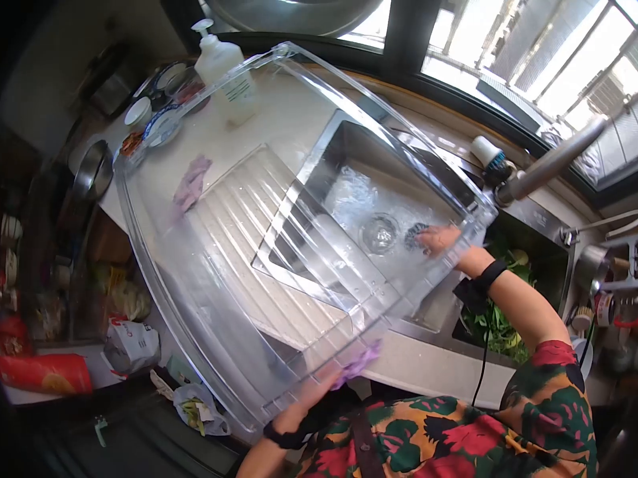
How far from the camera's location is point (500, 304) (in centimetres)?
29.5

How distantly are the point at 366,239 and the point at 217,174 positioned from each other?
1.292ft

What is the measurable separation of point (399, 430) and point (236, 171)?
567 mm

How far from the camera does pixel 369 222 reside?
607mm

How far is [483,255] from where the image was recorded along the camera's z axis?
1.086ft

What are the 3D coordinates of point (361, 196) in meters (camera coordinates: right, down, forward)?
(0.112, -0.113, 0.638)

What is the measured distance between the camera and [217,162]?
532 mm

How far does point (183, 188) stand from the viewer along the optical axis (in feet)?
1.71

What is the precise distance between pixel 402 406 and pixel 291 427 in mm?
175

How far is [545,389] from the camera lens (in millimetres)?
139

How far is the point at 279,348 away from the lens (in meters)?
0.42

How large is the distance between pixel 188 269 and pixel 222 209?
0.15 meters

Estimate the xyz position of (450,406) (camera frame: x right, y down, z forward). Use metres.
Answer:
(0.169, 0.230, 0.237)

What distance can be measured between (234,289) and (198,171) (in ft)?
0.98

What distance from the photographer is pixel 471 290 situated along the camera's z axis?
0.34 metres

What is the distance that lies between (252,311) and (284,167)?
303 mm

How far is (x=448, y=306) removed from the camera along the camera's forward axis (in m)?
0.45

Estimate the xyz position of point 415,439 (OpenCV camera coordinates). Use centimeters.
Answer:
(10.3, 23.7, 19.7)
